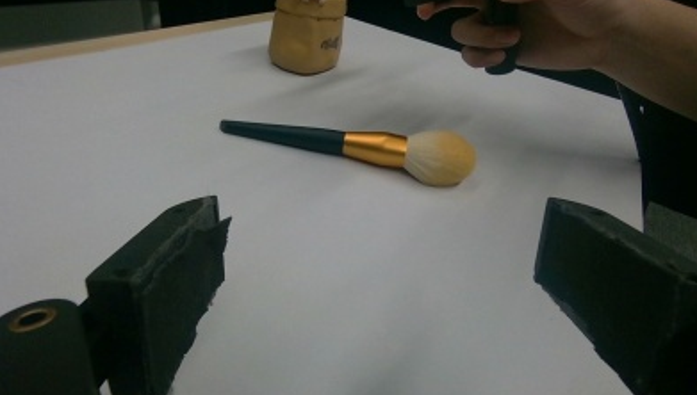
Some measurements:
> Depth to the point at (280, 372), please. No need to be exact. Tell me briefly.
Around 6in.
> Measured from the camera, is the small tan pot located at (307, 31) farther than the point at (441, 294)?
Yes
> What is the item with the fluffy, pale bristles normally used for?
It is normally used for applying makeup, such as powder, to the face.
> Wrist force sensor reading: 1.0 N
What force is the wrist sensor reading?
The wrist force sensor reads 1.0 N.
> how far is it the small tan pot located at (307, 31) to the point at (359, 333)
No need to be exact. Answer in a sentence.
I'd say 12in.
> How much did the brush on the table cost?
I can't tell the brush's price from the photo.
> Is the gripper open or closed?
The gripper is open, with a wide gap between its jaws.
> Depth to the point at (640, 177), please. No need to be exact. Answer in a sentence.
Its depth is about 14in.
